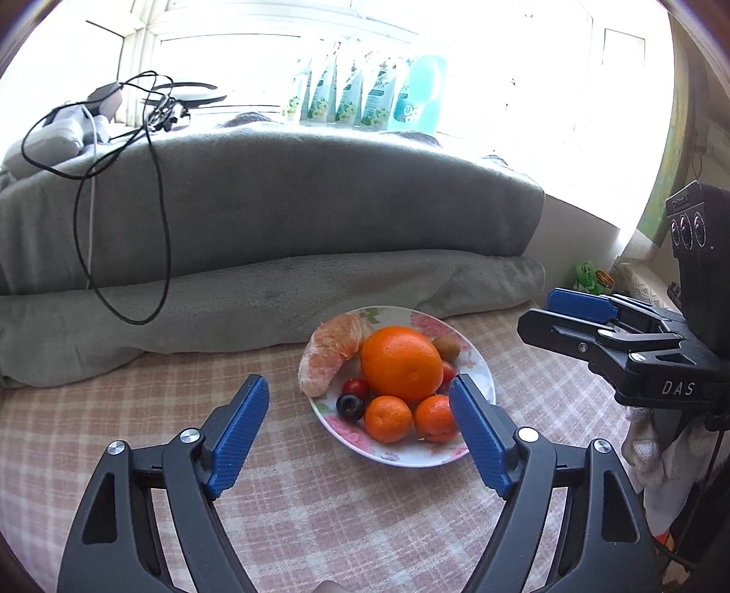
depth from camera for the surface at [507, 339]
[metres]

0.363m.

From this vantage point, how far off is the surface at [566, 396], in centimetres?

28.9cm.

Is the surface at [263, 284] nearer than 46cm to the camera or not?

Yes.

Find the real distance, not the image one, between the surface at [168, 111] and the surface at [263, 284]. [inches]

15.2in.

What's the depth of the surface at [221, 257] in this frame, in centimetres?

25.2cm.

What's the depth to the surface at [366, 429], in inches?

7.9in.

